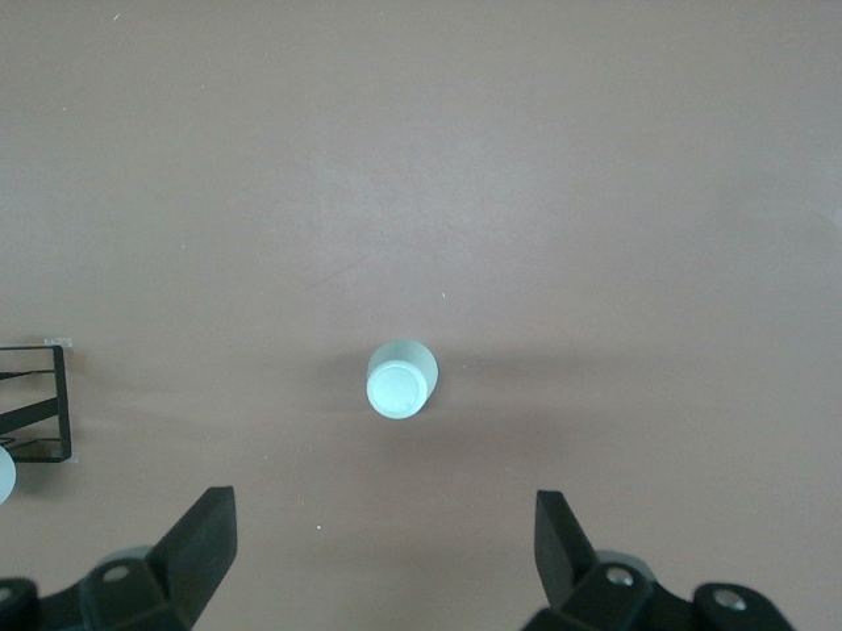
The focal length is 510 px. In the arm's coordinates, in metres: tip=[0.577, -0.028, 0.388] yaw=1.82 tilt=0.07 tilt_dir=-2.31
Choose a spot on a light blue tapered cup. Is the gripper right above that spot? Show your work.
Light blue tapered cup: at (401, 367)
Where the gripper would land: (423, 353)
Error right in the image ≈ -0.019 m
Error up in the image ≈ -0.005 m
Image right, in the arm's axes = (cos(yaw), sin(yaw)) = (cos(1.82), sin(1.82)) = (-0.247, 0.969)
Image up, in the arm's axes = (-sin(yaw), cos(yaw)) = (-0.969, -0.247)
Move = error right × image right + error up × image up = -0.019 × (-0.247, 0.969) + (-0.005) × (-0.969, -0.247) = (0.010, -0.017) m
New position = tip + move = (0.577, -0.028) + (0.010, -0.017) = (0.587, -0.045) m
Length of the move = √(0.010² + (-0.017)²) = 0.01972 m
Lined up (within 0.02 m)? 0.01972 < 0.02, so yes
